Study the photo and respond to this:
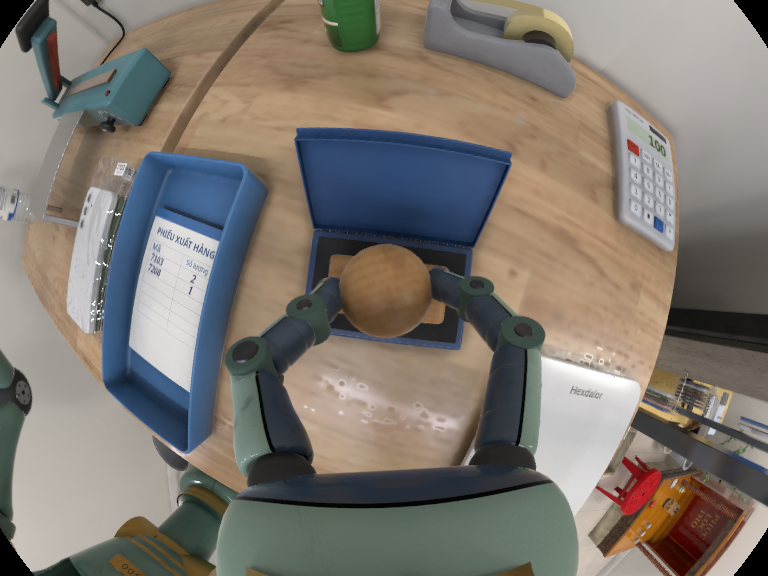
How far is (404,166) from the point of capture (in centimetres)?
13.3

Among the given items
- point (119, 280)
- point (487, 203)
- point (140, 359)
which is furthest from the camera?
point (140, 359)

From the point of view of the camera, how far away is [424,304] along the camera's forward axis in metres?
0.082

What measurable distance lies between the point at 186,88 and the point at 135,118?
70mm

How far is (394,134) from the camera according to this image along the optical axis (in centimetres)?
11.7

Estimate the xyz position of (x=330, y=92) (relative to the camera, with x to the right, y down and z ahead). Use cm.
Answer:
(-4.6, -16.7, 18.8)

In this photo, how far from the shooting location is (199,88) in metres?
0.198

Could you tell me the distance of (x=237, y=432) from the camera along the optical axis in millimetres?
42

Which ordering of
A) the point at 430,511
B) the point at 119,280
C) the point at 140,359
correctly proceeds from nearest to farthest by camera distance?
1. the point at 430,511
2. the point at 119,280
3. the point at 140,359

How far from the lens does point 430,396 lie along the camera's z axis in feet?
0.612

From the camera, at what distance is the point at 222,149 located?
19.1 cm

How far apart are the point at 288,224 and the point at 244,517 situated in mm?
189

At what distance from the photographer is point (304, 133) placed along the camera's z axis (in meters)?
0.120

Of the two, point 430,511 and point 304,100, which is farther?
point 304,100

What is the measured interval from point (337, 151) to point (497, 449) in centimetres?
14.1

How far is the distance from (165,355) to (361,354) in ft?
0.580

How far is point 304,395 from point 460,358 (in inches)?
4.67

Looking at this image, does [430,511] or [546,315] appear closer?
[430,511]

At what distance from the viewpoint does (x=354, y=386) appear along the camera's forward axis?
18.8 cm

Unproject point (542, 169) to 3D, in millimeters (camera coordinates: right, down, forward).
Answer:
(131, -98, 184)

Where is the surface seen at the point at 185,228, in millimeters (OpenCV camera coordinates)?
(-164, -49, 180)

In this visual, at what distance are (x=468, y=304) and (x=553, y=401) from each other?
16.0 centimetres

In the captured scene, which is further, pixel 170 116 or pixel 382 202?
pixel 170 116
